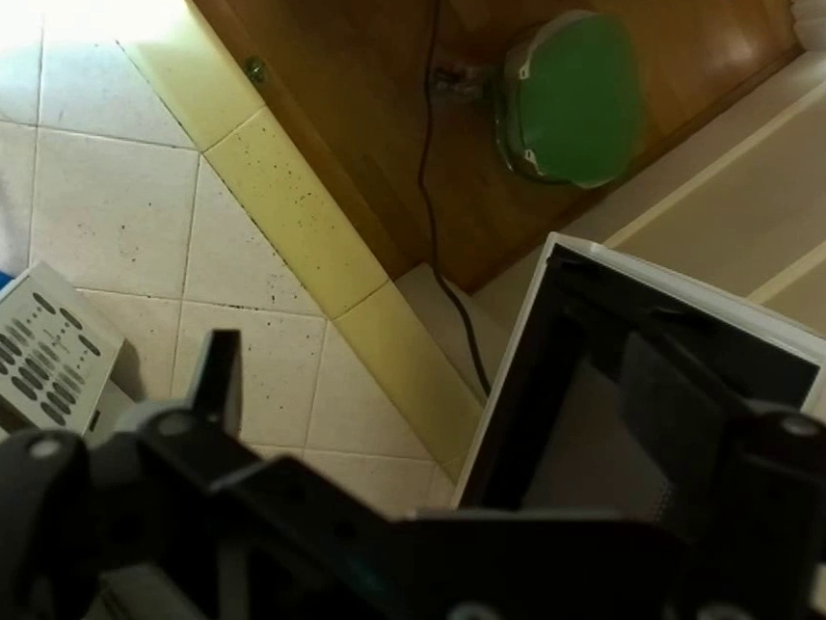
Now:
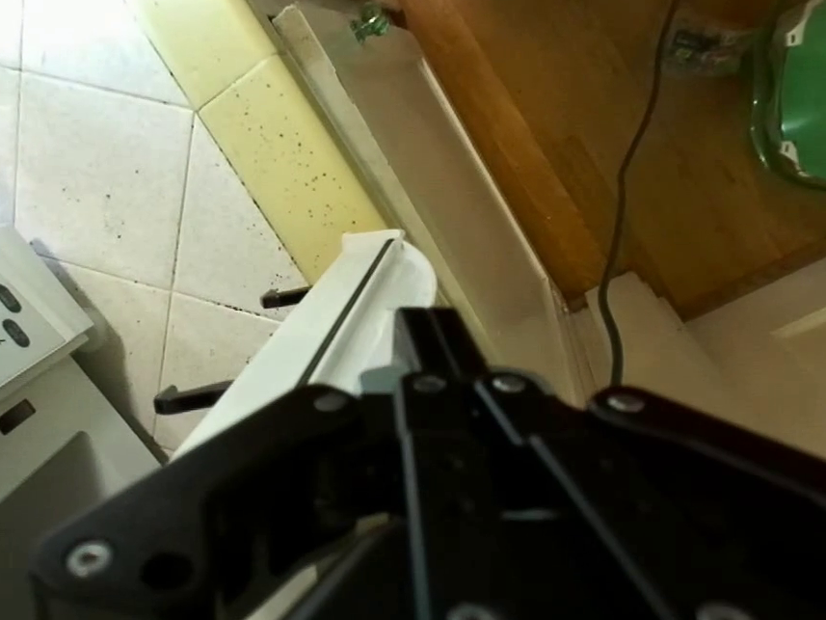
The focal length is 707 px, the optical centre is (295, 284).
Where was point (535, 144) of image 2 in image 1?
[338, 163]
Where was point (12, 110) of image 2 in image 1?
[26, 160]
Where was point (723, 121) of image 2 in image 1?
[475, 137]
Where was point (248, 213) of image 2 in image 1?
[246, 229]
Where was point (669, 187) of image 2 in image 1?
[443, 191]
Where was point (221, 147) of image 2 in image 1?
[223, 179]
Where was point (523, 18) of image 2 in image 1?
[318, 59]
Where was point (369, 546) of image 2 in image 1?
on the gripper
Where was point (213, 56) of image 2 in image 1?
[216, 108]
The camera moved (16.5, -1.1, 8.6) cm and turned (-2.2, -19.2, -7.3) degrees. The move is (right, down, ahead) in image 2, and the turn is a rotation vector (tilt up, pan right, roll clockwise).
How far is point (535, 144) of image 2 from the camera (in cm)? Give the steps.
Match in image 1: (338, 163)
Lens distortion: small
Without the rotation = (338, 163) rotated by (2.2, 19.2, 7.3) degrees = (610, 146)
Shift in x = 610 − 535 = 75 px
Pixels from centre = 610 − 295 = 315 px
Depth = (focal length × move right − pixels from centre × move ahead) / shift = (707 × 16.5 − 315 × 8.6) / 75 = (11665.5 − 2709) / 75 = 8956.5 / 75 = 119.4 cm
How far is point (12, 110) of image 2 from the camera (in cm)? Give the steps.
Match in image 1: (26, 160)
Lens distortion: small
Without the rotation = (26, 160) rotated by (2.2, 19.2, 7.3) degrees = (291, 123)
Shift in x = 291 − 12 = 279 px
Pixels from centre = 291 − 295 = -4 px
Depth = (focal length × move right − pixels from centre × move ahead) / shift = (707 × 16.5 − (-4) × 8.6) / 279 = (11665.5 − (-34.4)) / 279 = 11699.9 / 279 = 41.9 cm
